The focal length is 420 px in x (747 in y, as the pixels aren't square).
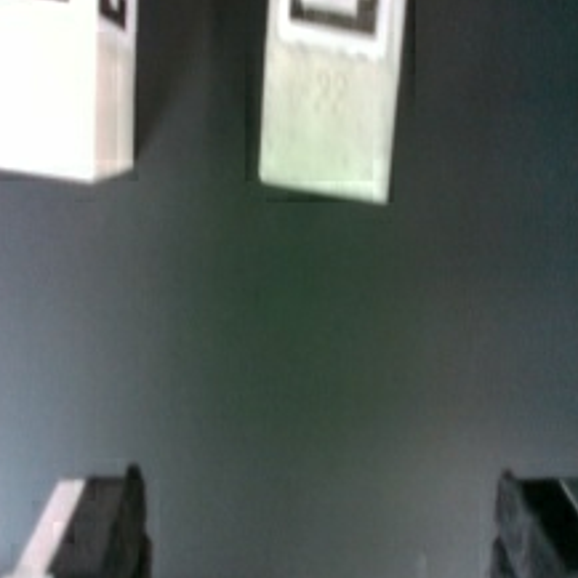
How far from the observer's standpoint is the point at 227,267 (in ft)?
0.430

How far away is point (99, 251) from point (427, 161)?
102 mm

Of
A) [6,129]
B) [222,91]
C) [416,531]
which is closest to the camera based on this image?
[6,129]

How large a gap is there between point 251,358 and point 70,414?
58 millimetres

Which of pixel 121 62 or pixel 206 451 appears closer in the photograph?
pixel 121 62

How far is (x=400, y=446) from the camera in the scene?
14.2 centimetres

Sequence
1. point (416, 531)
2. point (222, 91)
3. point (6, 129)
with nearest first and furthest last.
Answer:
point (6, 129)
point (222, 91)
point (416, 531)

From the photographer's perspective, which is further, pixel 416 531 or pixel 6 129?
pixel 416 531

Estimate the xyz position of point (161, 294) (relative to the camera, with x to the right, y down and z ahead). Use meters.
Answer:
(-0.040, 0.001, 0.131)

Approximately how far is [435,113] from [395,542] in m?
0.082

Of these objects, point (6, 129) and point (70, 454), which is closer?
point (6, 129)

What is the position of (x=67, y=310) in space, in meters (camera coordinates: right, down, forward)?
(-0.068, 0.004, 0.130)

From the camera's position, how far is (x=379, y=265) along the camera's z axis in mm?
134

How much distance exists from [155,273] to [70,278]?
0.025 metres

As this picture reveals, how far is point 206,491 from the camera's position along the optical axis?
14.0 cm

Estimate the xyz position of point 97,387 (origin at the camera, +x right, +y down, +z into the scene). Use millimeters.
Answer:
(-60, 17, 133)

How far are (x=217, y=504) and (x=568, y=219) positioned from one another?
4.97 inches

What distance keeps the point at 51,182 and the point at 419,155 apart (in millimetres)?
110

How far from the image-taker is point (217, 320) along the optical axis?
133mm

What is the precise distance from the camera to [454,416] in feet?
0.466

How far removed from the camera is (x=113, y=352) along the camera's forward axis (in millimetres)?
132

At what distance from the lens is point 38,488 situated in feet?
0.447

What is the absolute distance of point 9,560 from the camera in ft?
0.454
